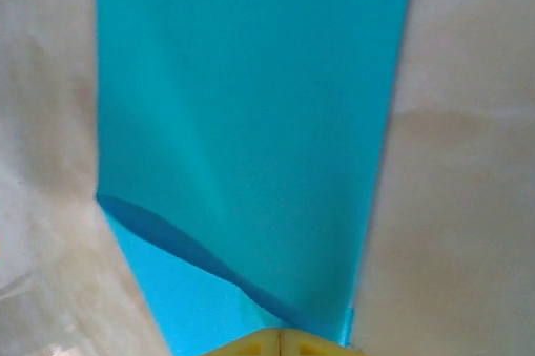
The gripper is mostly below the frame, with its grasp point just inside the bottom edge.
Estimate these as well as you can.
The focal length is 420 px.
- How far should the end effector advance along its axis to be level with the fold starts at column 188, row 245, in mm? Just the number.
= 33
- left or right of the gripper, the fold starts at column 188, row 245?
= left
